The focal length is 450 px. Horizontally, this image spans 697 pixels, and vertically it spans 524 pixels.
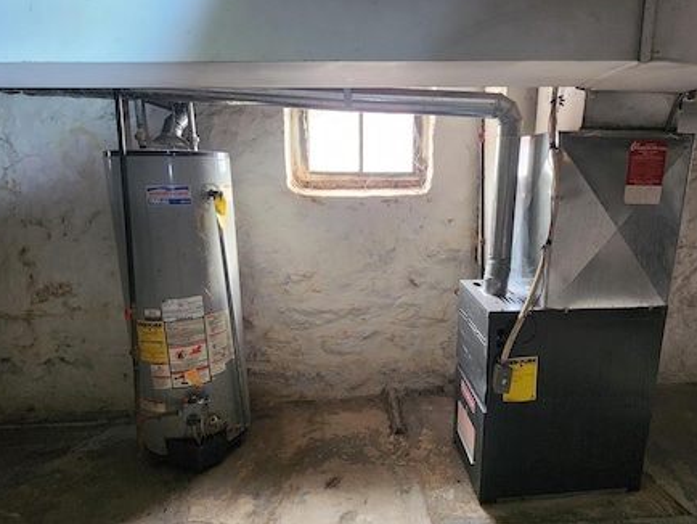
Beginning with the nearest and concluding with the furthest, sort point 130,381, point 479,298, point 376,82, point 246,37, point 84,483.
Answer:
1. point 246,37
2. point 376,82
3. point 479,298
4. point 84,483
5. point 130,381

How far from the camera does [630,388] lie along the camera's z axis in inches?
66.4

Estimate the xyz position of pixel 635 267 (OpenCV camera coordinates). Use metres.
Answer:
(1.07, 0.02, 1.56)

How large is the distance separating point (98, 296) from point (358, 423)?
149cm

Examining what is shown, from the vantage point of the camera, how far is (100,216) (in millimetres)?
2366

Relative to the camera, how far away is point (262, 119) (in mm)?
2327

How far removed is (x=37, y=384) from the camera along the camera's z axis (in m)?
2.55

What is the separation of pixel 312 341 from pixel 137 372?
0.87m

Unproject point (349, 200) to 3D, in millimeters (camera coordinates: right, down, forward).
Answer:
(17, -325, 2393)

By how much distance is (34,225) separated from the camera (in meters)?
2.38

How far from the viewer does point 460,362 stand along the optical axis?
201cm

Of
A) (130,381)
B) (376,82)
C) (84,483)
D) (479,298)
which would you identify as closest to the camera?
(376,82)

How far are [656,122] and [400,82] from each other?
930 millimetres

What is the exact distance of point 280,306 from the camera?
2.51m

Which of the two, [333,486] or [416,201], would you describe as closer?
[333,486]

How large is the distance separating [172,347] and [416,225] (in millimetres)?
1324

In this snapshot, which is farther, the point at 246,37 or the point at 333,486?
the point at 333,486

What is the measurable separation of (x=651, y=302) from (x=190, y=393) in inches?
76.2

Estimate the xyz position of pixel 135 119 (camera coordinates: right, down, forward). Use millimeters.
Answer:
(-988, -670, 2253)

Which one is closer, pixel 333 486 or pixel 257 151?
pixel 333 486

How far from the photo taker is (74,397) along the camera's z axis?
2.57 meters

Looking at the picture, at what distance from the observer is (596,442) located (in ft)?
5.70

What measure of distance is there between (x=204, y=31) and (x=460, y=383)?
5.49 feet
